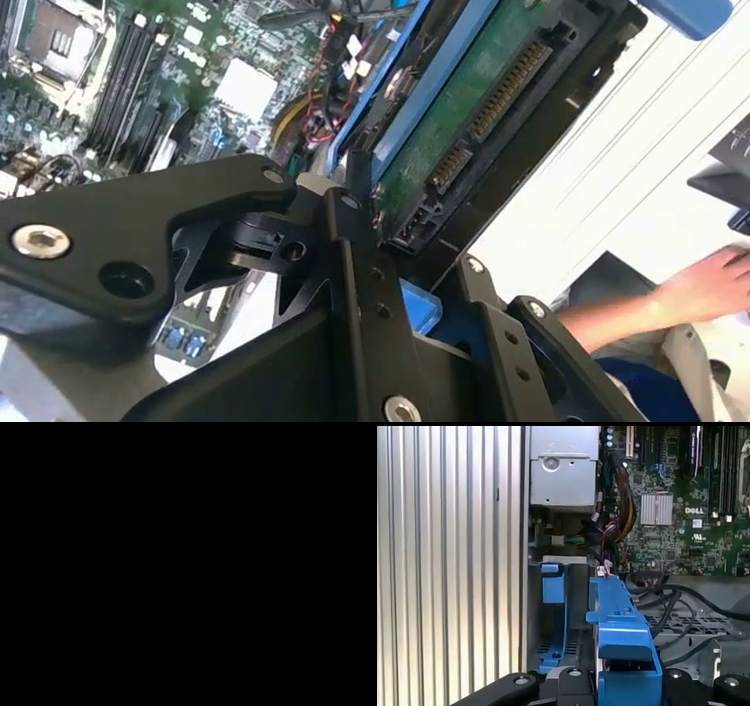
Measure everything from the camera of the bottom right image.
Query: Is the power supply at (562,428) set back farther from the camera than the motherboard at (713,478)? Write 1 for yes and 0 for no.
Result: 0
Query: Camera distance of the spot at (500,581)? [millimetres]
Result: Estimated at 509 mm.
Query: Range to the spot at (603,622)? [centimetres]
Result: 12.8 cm, roughly.
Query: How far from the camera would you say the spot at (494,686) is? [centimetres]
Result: 10.5 cm or so.
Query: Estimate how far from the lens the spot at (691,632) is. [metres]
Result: I'd estimate 0.389 m.
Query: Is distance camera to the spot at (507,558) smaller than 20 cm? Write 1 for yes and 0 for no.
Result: 0
